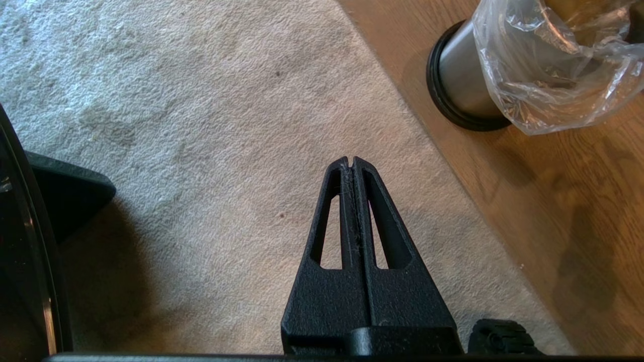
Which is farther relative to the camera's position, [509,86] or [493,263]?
[493,263]

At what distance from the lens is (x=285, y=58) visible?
2.196 ft

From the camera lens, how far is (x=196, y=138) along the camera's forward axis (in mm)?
658

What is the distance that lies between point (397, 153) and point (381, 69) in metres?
0.18

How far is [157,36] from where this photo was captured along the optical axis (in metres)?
0.67

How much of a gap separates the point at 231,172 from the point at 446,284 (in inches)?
18.98

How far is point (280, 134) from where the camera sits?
2.170 ft

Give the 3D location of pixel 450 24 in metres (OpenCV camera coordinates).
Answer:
(0.272, -0.346, 0.687)

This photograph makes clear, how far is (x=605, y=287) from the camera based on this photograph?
0.66 m

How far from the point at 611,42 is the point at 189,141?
69.2 cm

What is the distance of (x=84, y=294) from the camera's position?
64.6 cm

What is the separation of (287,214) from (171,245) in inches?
9.30

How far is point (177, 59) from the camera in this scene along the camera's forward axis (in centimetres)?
66.5

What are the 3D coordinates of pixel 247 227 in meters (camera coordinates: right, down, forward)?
(-0.146, 0.079, 0.652)

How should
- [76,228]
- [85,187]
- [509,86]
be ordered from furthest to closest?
[76,228]
[85,187]
[509,86]

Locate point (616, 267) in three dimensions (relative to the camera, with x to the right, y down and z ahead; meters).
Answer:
(0.605, 0.163, 0.666)

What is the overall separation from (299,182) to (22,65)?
613 millimetres

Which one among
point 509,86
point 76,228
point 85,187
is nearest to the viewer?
point 509,86

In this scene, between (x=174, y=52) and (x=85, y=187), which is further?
(x=174, y=52)

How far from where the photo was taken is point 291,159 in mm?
659

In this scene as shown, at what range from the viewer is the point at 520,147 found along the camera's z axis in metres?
0.67

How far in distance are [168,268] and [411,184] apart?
51.1cm

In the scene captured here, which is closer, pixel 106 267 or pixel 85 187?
pixel 85 187
